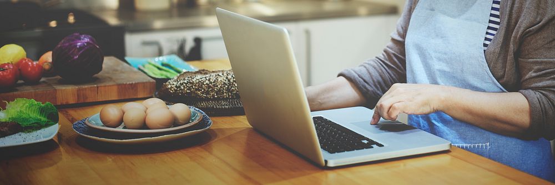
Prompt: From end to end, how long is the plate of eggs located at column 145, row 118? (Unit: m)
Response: Around 0.21 meters, longest side.

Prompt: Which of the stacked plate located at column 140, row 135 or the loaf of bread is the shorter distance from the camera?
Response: The stacked plate is in front.

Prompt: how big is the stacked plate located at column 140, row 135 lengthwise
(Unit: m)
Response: Roughly 0.25 meters.

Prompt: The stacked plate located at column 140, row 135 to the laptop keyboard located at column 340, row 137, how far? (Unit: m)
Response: It's about 0.35 meters.

